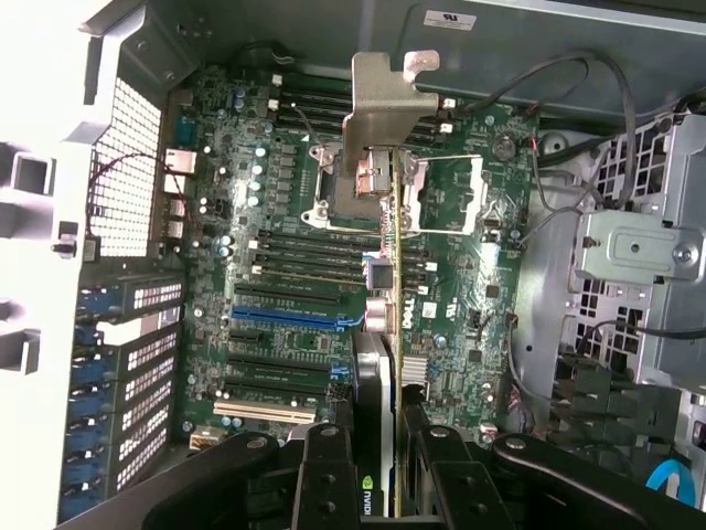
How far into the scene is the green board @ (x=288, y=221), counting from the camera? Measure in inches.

14.6 inches

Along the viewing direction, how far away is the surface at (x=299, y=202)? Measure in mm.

371 millimeters

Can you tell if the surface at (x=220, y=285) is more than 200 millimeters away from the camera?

yes

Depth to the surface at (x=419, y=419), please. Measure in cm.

12.7 centimeters

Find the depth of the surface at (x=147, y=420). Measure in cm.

32.0 centimeters

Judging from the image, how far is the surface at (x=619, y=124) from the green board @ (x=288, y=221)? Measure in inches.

12.1 inches

